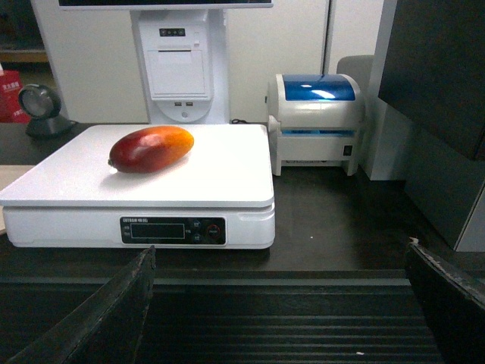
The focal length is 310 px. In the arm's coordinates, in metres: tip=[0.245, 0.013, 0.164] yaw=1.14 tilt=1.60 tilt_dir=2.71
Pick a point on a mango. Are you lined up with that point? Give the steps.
Mango: pixel (151, 149)
Spot straight below the gripper: below the image
Error right in the image ≈ -0.142 m
Error up in the image ≈ 0.296 m
Image right, in the arm's axes = (cos(yaw), sin(yaw)) = (cos(1.14), sin(1.14)) = (0.418, 0.909)
Image up, in the arm's axes = (-sin(yaw), cos(yaw)) = (-0.909, 0.418)
Move = error right * image right + error up * image up = -0.142 * (0.418, 0.909) + 0.296 * (-0.909, 0.418) = (-0.328, -0.005) m
Target = tip + move = (0.245, 0.013) + (-0.328, -0.005) = (-0.083, 0.008) m
Distance to move = sqrt((-0.328)^2 + (-0.005)^2) = 0.328 m
Lined up (within 0.02 m)? 0.328 >= 0.02, so no
